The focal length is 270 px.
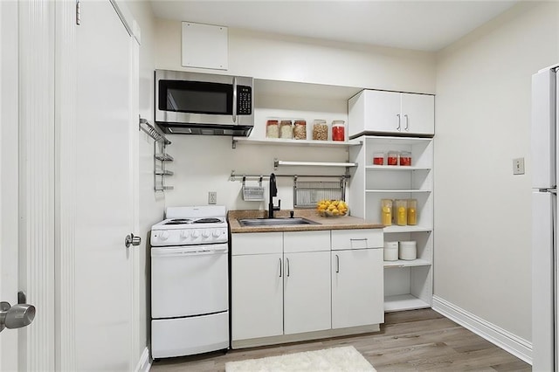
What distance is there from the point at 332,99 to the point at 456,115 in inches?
46.0

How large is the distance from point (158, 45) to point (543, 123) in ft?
8.34

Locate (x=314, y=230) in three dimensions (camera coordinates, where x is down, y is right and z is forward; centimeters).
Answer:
(35, 28, 214)

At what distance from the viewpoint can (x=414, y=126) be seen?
8.93 ft

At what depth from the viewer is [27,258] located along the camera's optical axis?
2.30 feet

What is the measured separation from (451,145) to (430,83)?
2.28 ft

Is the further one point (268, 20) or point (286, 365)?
point (268, 20)

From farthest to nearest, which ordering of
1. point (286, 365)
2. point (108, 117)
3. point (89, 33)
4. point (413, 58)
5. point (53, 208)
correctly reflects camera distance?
point (413, 58)
point (286, 365)
point (108, 117)
point (89, 33)
point (53, 208)

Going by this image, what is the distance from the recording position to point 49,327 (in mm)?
788

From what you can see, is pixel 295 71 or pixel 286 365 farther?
pixel 295 71

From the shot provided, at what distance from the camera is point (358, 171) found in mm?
2744

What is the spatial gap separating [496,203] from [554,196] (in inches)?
42.2

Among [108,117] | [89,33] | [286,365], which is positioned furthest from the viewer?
[286,365]

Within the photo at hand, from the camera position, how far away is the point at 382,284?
90.0 inches

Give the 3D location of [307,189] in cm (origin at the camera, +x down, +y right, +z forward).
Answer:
(4, 30, 286)

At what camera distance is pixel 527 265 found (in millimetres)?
1939

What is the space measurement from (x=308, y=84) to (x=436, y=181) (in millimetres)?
1606

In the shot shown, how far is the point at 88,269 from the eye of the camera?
3.45ft

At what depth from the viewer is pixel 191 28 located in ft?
7.52

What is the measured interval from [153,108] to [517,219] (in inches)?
111

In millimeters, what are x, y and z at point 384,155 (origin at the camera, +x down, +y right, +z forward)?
(-332, 1126, 2936)

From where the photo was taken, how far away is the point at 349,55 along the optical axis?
8.52 feet
